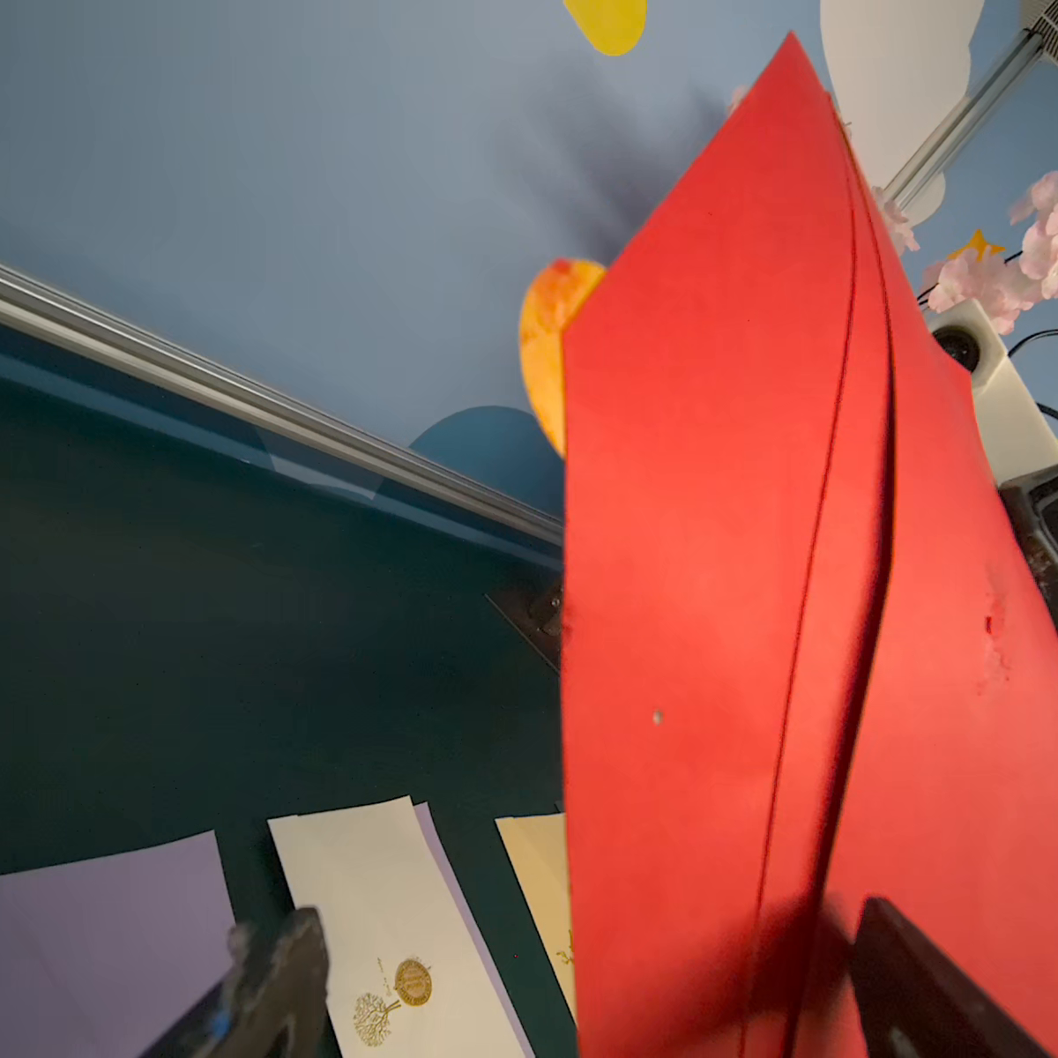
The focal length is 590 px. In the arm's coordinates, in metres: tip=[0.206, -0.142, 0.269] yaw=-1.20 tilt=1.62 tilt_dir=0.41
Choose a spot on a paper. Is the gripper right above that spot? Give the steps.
Paper: at (763, 548)
Going straight down, the gripper lands at: (591, 912)
Offset right in the image: about -0.012 m, ignoring height (the point only appears right of the landing spot because of the viewpoint)
Offset up in the image: about 0.019 m
Image right, in the arm's axes = (cos(yaw), sin(yaw)) = (cos(-1.20), sin(-1.20)) = (0.362, -0.932)
Image up, in the arm's axes = (-sin(yaw), cos(yaw)) = (0.932, 0.362)
Move = offset right * image right + offset up * image up = -0.012 * (0.362, -0.932) + 0.019 * (0.932, 0.362) = (0.013, 0.018) m
New position = tip + move = (0.206, -0.142) + (0.013, 0.018) = (0.219, -0.124) m
Distance to move = sqrt(0.013^2 + 0.018^2) = 0.022 m
Lined up (within 0.02 m)? 0.022 >= 0.02, so no
